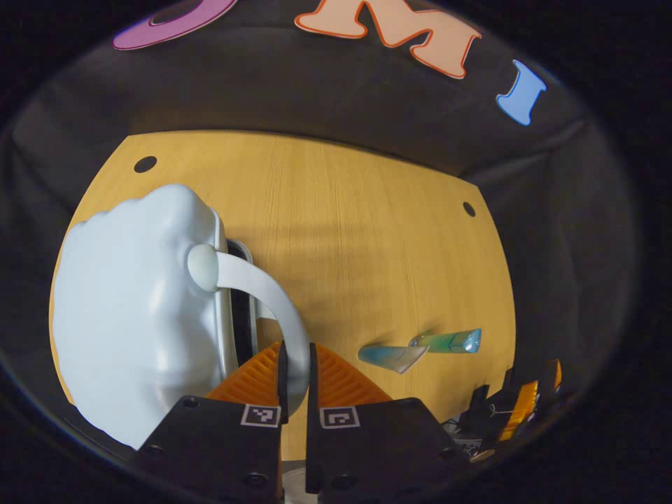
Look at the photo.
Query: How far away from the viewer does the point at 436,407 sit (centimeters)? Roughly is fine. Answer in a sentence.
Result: The picture puts the point at 436,407 at a depth of 31 cm.
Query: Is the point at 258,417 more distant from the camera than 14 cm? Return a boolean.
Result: false
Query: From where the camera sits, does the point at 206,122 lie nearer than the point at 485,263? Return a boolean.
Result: true
